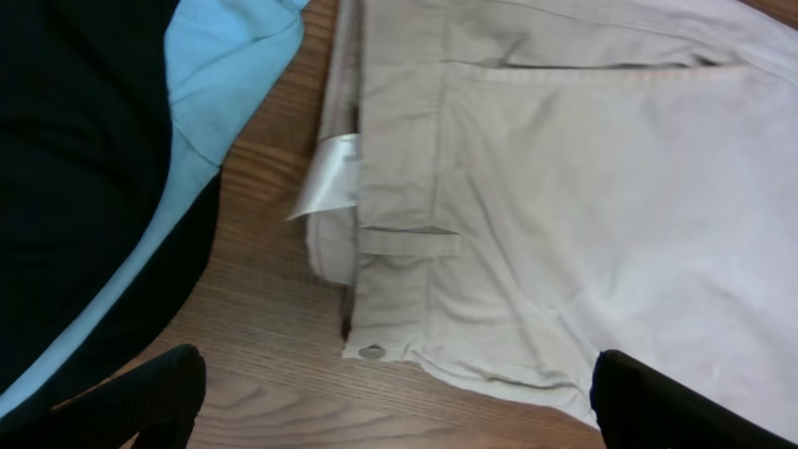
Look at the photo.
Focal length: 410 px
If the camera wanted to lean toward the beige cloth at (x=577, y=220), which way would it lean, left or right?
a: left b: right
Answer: b
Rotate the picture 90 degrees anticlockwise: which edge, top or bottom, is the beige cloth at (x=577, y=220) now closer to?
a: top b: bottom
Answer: a
